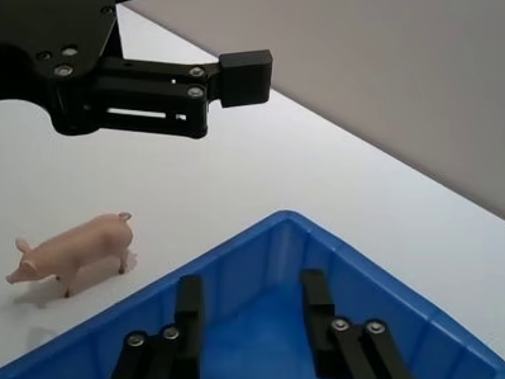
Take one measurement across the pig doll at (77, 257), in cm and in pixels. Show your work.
True span ~ 9.1 cm
Edge pixels: (6, 278), (132, 242)
Span in pixels = sqrt((132 - 6)**2 + (278 - 242)**2) = 131 px
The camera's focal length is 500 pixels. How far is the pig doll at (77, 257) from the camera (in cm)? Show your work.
Depth = focal length * true span / span in pixels = 500 * 9.1 / 131 = 34.7 cm
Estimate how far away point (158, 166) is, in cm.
51.4
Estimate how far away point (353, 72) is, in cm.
57.0
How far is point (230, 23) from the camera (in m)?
0.702
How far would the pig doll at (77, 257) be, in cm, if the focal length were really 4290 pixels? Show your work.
Depth = focal length * true span / span in pixels = 4290 * 9.1 / 131 = 298.0 cm
